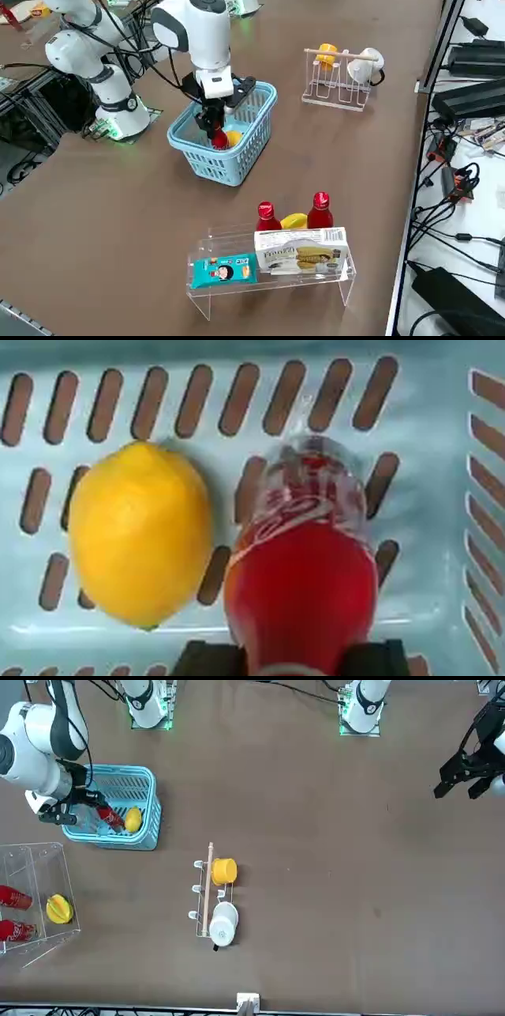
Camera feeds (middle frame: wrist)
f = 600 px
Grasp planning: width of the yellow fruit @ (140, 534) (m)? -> For the yellow fruit @ (140, 534), the width is 0.06 m.
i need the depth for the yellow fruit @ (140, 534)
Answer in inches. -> Measured from the camera, the yellow fruit @ (140, 534) is 10 in away.
